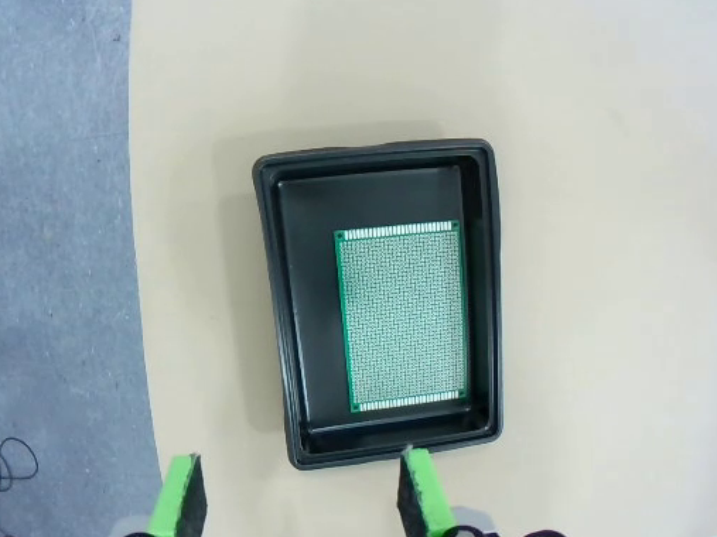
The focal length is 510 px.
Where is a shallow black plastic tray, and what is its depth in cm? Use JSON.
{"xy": [316, 192], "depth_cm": 29.8}
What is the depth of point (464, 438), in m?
0.314
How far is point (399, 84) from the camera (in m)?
0.287
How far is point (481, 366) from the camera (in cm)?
31.1
